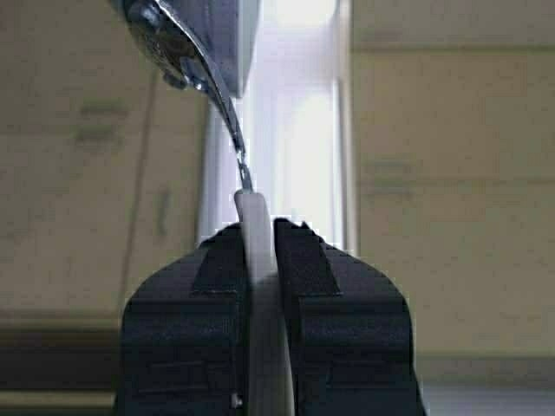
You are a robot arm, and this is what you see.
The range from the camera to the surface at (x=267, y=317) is 11.9 cm.
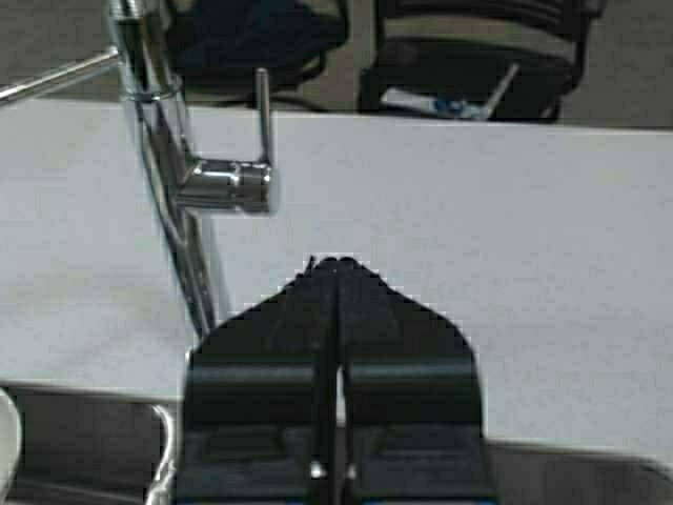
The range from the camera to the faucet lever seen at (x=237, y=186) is 43.7 cm.
